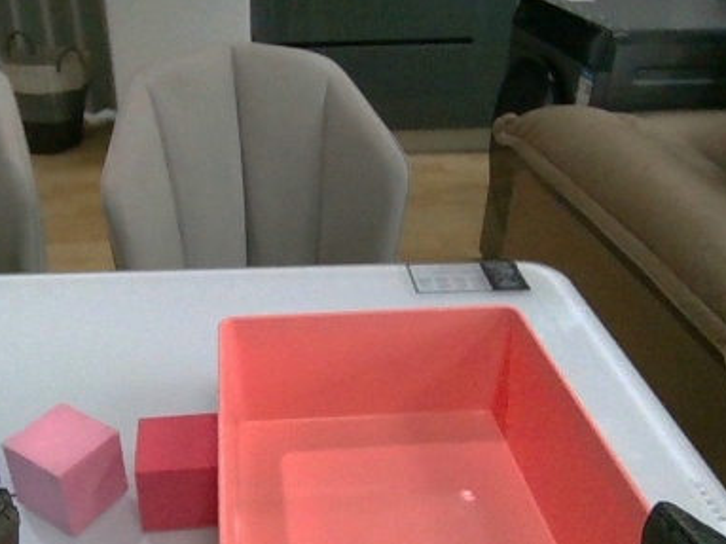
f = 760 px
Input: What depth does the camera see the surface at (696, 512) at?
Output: 0.593 meters.
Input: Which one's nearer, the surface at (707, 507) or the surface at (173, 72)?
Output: The surface at (707, 507).
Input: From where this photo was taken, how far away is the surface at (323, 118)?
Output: 1.107 meters.
